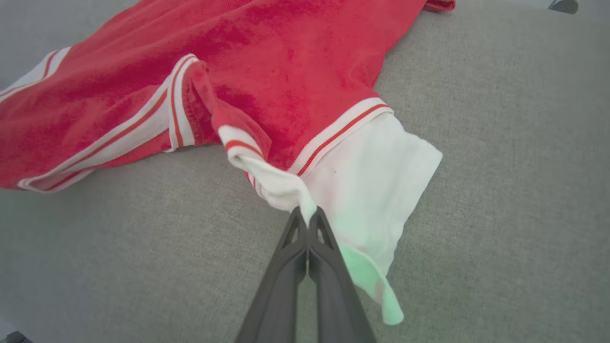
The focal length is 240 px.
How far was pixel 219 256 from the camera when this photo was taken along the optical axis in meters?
0.165

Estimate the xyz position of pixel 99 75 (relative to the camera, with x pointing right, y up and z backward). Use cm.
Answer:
(-16.7, 7.8, -18.5)

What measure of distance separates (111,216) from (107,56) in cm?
14.0

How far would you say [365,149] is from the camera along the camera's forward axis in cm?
14.0

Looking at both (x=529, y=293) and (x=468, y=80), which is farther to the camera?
(x=468, y=80)

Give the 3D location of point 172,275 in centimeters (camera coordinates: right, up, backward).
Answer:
(-9.4, -7.5, -16.5)

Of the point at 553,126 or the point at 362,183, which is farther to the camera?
the point at 553,126

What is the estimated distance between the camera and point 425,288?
0.485 ft

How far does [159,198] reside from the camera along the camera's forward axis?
18.3 centimetres

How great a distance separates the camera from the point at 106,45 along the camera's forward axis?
211mm

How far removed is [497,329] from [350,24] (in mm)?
243

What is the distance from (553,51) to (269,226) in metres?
0.312

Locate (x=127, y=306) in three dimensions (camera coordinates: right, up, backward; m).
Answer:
(-0.127, -0.097, -0.162)

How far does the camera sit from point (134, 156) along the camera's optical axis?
0.632 feet

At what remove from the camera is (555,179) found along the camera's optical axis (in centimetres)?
16.4

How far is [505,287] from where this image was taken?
14.3cm

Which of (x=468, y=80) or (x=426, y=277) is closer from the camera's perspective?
(x=426, y=277)

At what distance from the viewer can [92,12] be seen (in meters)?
0.283

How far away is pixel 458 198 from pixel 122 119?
255mm

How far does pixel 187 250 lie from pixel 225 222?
0.034 meters

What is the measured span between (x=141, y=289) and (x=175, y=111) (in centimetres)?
13.0
